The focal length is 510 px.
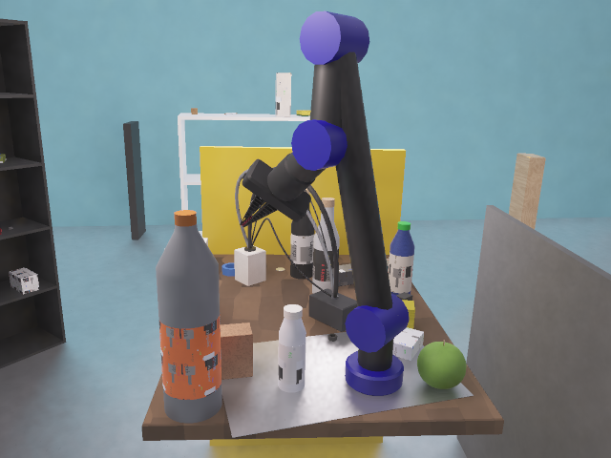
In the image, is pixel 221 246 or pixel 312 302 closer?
pixel 312 302

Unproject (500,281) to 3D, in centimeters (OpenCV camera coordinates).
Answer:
(53.6, 14.3, 140.7)

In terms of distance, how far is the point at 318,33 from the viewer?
0.752 meters

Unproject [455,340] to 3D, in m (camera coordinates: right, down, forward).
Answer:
(0.699, 0.517, 2.386)

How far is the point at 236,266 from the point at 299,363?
1.619 ft

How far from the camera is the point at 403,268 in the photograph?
1186 mm

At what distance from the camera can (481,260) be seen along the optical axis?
1.537 m

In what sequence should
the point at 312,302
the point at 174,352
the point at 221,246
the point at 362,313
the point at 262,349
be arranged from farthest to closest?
the point at 221,246 > the point at 312,302 > the point at 262,349 > the point at 362,313 > the point at 174,352

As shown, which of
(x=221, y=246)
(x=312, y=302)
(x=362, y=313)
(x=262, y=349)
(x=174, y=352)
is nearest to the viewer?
(x=174, y=352)

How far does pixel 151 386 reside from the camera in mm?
1971

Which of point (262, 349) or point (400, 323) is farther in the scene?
point (262, 349)

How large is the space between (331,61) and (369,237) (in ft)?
0.886

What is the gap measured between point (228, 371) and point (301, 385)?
0.126m

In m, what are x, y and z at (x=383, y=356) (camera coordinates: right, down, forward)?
(0.127, 0.207, 0.835)

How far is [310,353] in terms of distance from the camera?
37.74 inches

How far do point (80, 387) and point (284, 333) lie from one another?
57.99 inches

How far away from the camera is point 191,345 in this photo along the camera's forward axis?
2.378ft

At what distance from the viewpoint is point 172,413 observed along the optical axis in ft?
2.504

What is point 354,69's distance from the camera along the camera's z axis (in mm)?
771

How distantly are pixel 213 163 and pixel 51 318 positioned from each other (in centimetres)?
137.9

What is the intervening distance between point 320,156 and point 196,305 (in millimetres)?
280

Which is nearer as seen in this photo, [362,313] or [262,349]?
[362,313]

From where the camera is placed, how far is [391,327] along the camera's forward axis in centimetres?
80.9
